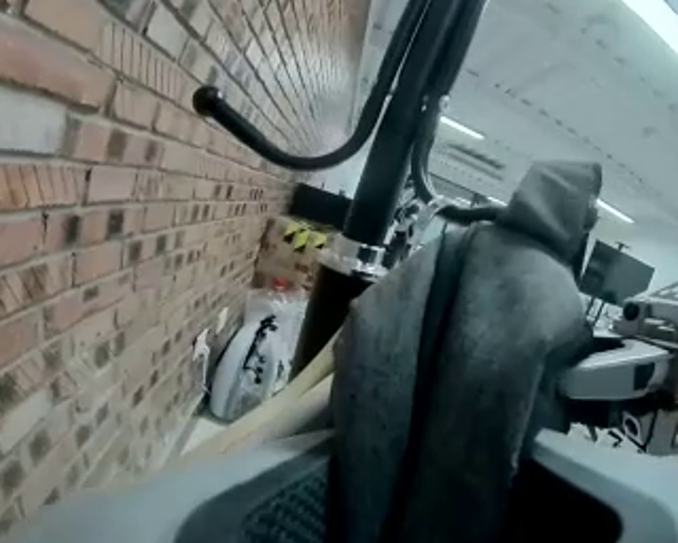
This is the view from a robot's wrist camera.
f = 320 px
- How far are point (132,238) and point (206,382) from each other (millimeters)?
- 911 millimeters
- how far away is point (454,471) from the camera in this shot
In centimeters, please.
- 8.0 centimeters
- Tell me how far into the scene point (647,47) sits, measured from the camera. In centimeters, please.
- 136.3 centimeters
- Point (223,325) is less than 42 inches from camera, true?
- Nope
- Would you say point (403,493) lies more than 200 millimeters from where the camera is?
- Nope
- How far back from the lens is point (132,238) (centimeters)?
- 57.2 centimeters
